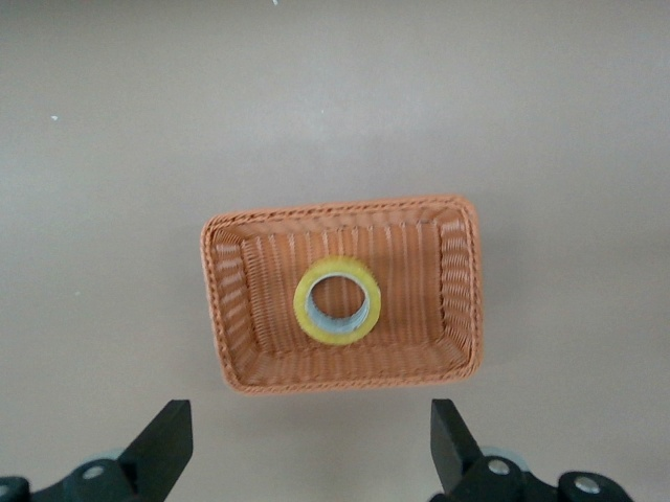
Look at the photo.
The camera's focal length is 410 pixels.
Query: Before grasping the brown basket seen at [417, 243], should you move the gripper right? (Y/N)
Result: Y
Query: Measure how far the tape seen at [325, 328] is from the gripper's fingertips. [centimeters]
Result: ~38.0 cm
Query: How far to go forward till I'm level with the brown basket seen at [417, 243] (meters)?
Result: ~0.401 m
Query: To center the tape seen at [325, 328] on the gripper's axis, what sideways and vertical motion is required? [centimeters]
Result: left: 0.8 cm, down: 6.9 cm
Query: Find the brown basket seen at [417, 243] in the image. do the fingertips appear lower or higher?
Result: lower
